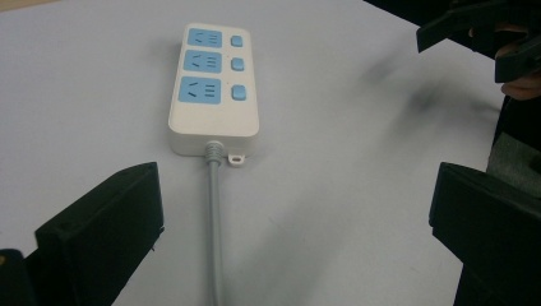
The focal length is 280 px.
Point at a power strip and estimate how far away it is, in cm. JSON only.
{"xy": [213, 114], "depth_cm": 22.4}
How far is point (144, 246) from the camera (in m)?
0.078
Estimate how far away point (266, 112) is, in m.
0.278
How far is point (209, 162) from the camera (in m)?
0.210
